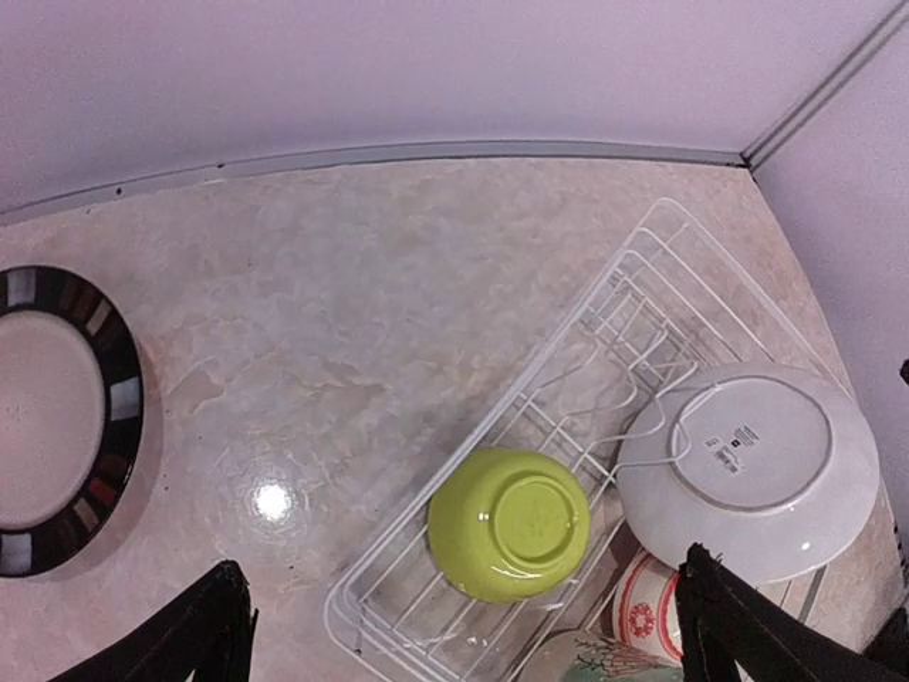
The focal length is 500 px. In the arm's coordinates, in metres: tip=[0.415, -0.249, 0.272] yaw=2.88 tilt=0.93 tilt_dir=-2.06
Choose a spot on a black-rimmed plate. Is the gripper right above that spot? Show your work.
Black-rimmed plate: pixel (71, 372)
Where the gripper would land: (357, 570)
Gap right in the image ≈ -0.218 m
Gap up in the image ≈ 0.113 m
Image right, in the arm's axes = (cos(yaw), sin(yaw)) = (cos(2.88), sin(2.88)) = (-0.966, 0.259)
Image up, in the arm's axes = (-sin(yaw), cos(yaw)) = (-0.259, -0.966)
Move = gap right × image right + gap up × image up = -0.218 × (-0.966, 0.259) + 0.113 × (-0.259, -0.966) = (0.181, -0.166) m
Target = tip + move = (0.415, -0.249) + (0.181, -0.166) = (0.596, -0.415) m
Length of the move = √(0.181² + (-0.166)²) = 0.246 m
Lined up (within 0.02 m)? 0.246 ≥ 0.02, so no
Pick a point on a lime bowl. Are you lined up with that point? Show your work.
Lime bowl: pixel (509, 517)
Where the gripper would land: (357, 570)
Gap right in the image ≈ 0.084 m
Gap up in the image ≈ 0.033 m
Image right, in the arm's axes = (cos(yaw), sin(yaw)) = (cos(2.88), sin(2.88)) = (-0.966, 0.259)
Image up, in the arm's axes = (-sin(yaw), cos(yaw)) = (-0.259, -0.966)
Move = gap right × image right + gap up × image up = 0.084 × (-0.966, 0.259) + 0.033 × (-0.259, -0.966) = (-0.090, -0.010) m
Target = tip + move = (0.415, -0.249) + (-0.090, -0.010) = (0.325, -0.259) m
Length of the move = √((-0.090)² + (-0.010)²) = 0.091 m
Lined up (within 0.02 m)? 0.091 ≥ 0.02, so no
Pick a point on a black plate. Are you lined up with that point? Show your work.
Black plate: pixel (124, 398)
Where the gripper would land: (357, 570)
Gap right in the image ≈ -0.166 m
Gap up in the image ≈ 0.096 m
Image right, in the arm's axes = (cos(yaw), sin(yaw)) = (cos(2.88), sin(2.88)) = (-0.966, 0.259)
Image up, in the arm's axes = (-sin(yaw), cos(yaw)) = (-0.259, -0.966)
Move = gap right × image right + gap up × image up = -0.166 × (-0.966, 0.259) + 0.096 × (-0.259, -0.966) = (0.135, -0.136) m
Target = tip + move = (0.415, -0.249) + (0.135, -0.136) = (0.550, -0.385) m
Length of the move = √(0.135² + (-0.136)²) = 0.192 m
Lined up (within 0.02 m)? 0.192 ≥ 0.02, so no
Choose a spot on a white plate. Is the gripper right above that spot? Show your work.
White plate: pixel (774, 483)
Where the gripper would land: (357, 570)
Gap right in the image ≈ 0.259 m
Gap up in the image ≈ 0.035 m
Image right, in the arm's axes = (cos(yaw), sin(yaw)) = (cos(2.88), sin(2.88)) = (-0.966, 0.259)
Image up, in the arm's axes = (-sin(yaw), cos(yaw)) = (-0.259, -0.966)
Move = gap right × image right + gap up × image up = 0.259 × (-0.966, 0.259) + 0.035 × (-0.259, -0.966) = (-0.259, 0.033) m
Target = tip + move = (0.415, -0.249) + (-0.259, 0.033) = (0.156, -0.216) m
Length of the move = √((-0.259)² + 0.033²) = 0.261 m
Lined up (within 0.02 m)? 0.261 ≥ 0.02, so no
